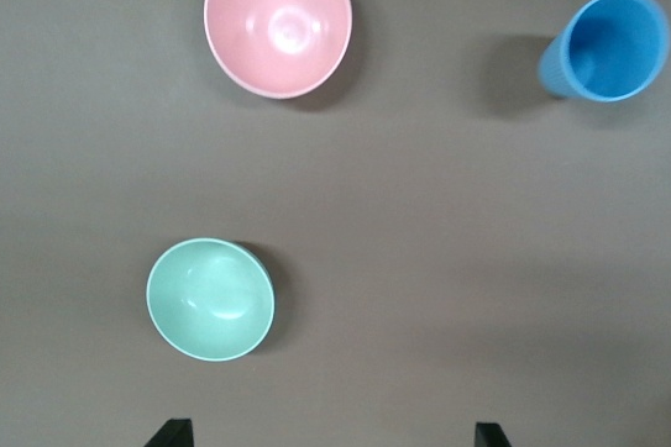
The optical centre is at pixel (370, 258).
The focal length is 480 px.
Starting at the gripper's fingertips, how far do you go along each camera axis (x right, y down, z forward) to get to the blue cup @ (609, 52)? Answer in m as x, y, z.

(0.237, -0.255, 0.284)

